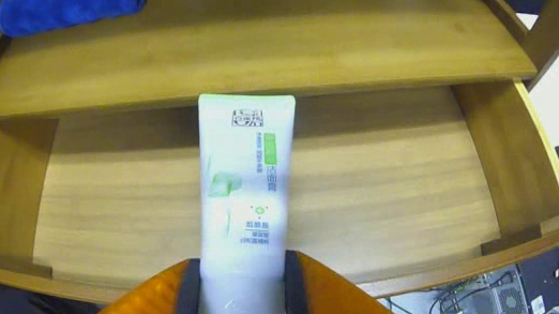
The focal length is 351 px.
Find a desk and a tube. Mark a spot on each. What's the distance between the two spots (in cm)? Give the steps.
Desk: pixel (298, 35), depth ≈ 29.9 cm
Tube: pixel (246, 197), depth ≈ 13.5 cm
Difference across the image ≈ 13.2 cm
Depth difference = 29.9 − 13.5 = 16.4 cm
Total distance = √(difference across the image² + depth difference²) = √(13.2² + 16.4²) = 21.1 cm
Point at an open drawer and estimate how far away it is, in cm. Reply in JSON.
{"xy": [405, 184], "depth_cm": 34.3}
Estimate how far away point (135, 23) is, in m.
0.332
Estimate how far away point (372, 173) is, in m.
0.354
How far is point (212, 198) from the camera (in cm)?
13.5
